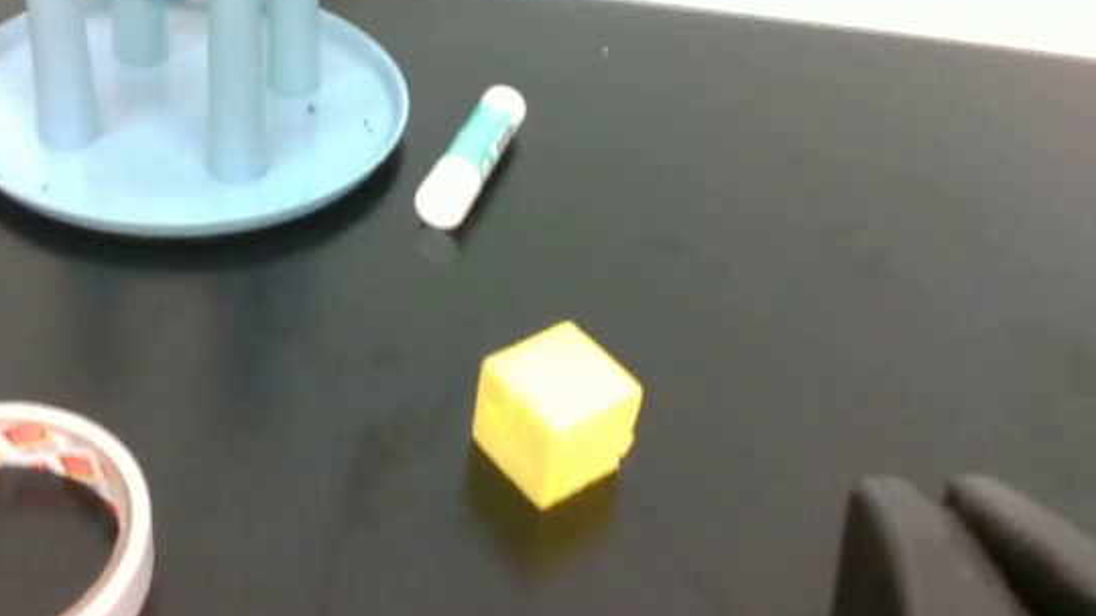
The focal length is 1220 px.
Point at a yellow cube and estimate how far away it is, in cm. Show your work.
Position in the image: (556, 415)
Opposite edges: (499, 352), (613, 471)
Size in the image = sqrt((613 - 499)**2 + (471 - 352)**2) = 165 px
Physical size ~ 5.4 cm
Distance = focal length * physical size / size in the image = 1220 * 5.4 / 165 = 39.9 cm
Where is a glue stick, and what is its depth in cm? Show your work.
Position in the image: (448, 194)
Opposite edges: (451, 145), (493, 170)
Size in the image = sqrt((493 - 451)**2 + (170 - 145)**2) = 49 px
Physical size ~ 2.0 cm
Distance = focal length * physical size / size in the image = 1220 * 2.0 / 49 = 49.8 cm
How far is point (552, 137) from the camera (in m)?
0.545
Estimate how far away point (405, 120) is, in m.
0.524
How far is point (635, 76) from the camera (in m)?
0.596
